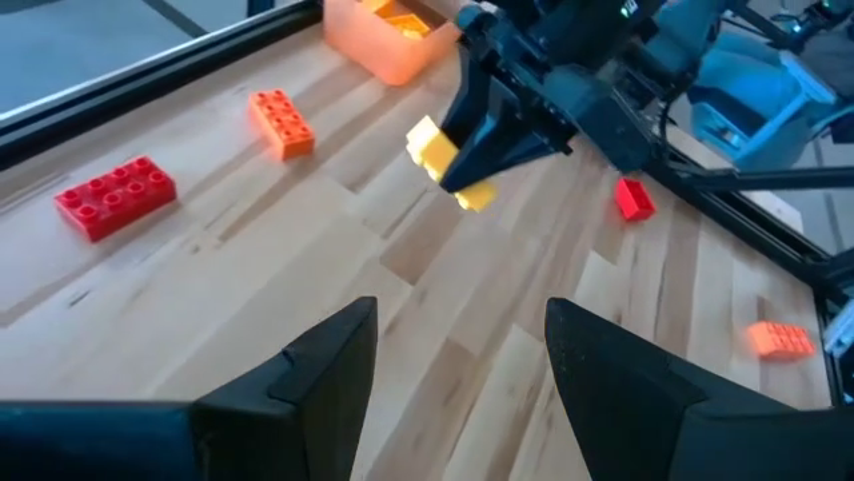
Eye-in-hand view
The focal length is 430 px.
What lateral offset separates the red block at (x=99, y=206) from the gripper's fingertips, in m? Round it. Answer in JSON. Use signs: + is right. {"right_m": -0.23}
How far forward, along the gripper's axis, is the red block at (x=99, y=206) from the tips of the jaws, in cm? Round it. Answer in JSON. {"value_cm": 18}
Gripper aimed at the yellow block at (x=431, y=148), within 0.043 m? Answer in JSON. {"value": true}
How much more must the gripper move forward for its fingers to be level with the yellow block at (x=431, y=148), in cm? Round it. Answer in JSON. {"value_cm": 15}
